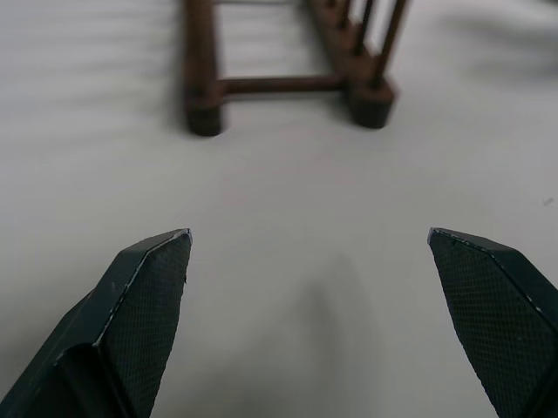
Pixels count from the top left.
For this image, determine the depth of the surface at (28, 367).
around 2.1 in
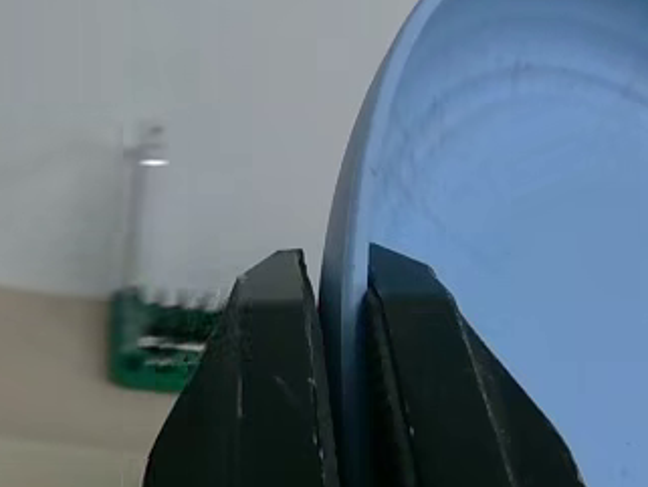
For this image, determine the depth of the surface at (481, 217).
around 5.6 in
